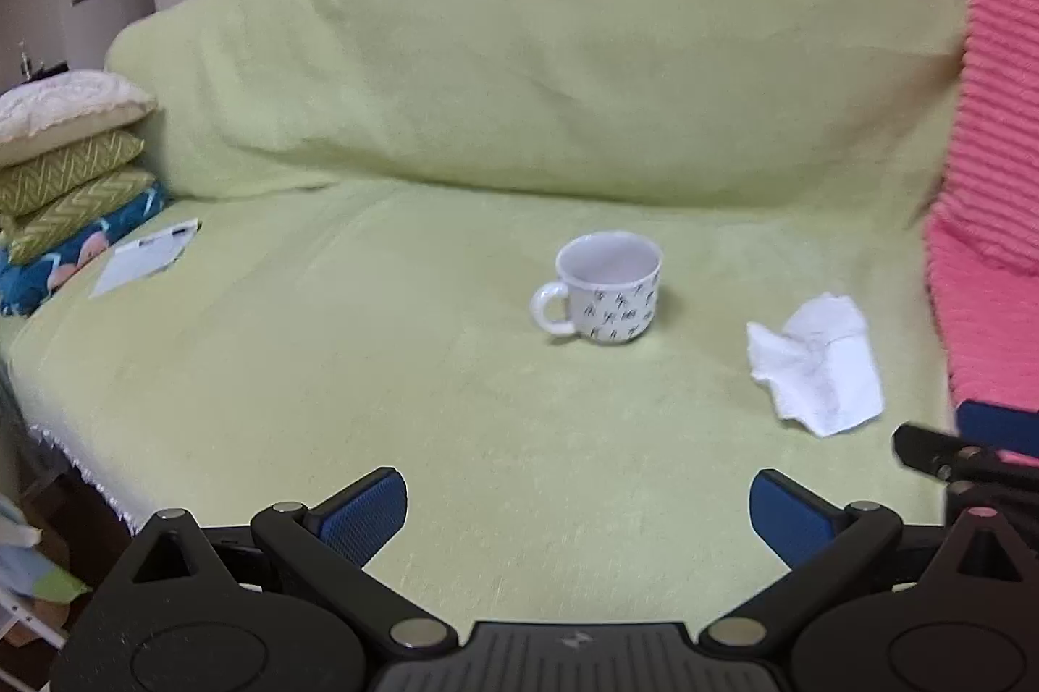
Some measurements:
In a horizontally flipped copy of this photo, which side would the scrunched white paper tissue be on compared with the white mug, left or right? left
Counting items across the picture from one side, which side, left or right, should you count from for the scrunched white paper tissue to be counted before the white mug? right
